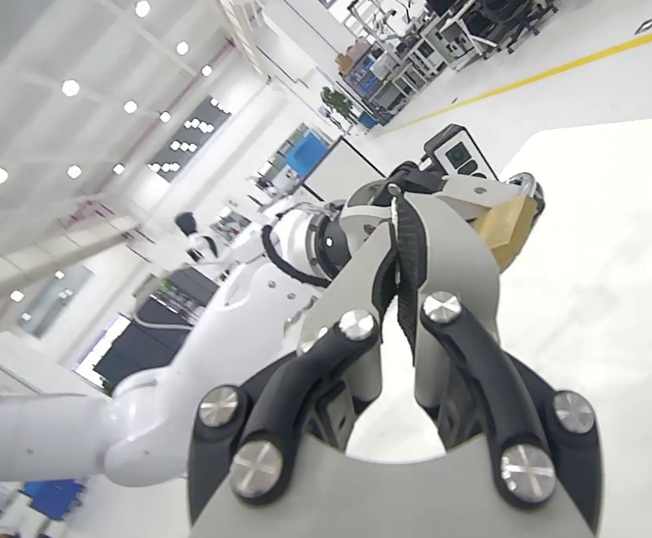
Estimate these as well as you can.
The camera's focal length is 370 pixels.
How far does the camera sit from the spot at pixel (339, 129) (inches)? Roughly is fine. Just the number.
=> 247
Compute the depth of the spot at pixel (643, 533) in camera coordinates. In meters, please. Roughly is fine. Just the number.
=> 0.20
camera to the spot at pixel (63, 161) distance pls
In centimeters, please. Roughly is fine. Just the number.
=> 539
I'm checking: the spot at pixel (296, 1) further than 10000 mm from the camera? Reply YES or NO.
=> NO
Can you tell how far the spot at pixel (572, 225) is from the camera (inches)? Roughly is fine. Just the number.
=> 16
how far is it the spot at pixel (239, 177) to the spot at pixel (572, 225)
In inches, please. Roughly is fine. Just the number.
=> 257
